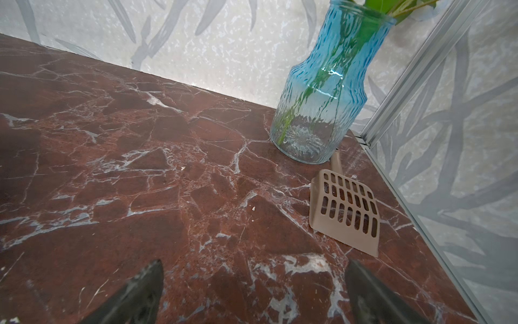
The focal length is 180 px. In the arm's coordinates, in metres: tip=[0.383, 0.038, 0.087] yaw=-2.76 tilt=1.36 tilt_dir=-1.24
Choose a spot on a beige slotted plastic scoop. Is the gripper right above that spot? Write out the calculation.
Beige slotted plastic scoop: pixel (344, 216)
Spot straight below the gripper: (231, 313)
Error right in the image ≈ 0.130 m
Error up in the image ≈ 0.095 m
Image right, in the arm's axes = (cos(yaw), sin(yaw)) = (cos(-2.76), sin(-2.76)) = (-0.928, -0.372)
Image up, in the arm's axes = (-sin(yaw), cos(yaw)) = (0.372, -0.928)
Move = error right · image right + error up · image up = 0.130 · (-0.928, -0.372) + 0.095 · (0.372, -0.928) = (-0.085, -0.137) m
Goal = tip + move = (0.383, 0.038) + (-0.085, -0.137) = (0.298, -0.099) m
Distance to move = √((-0.085)² + (-0.137)²) = 0.161 m
Lined up (within 0.02 m)? 0.161 ≥ 0.02, so no
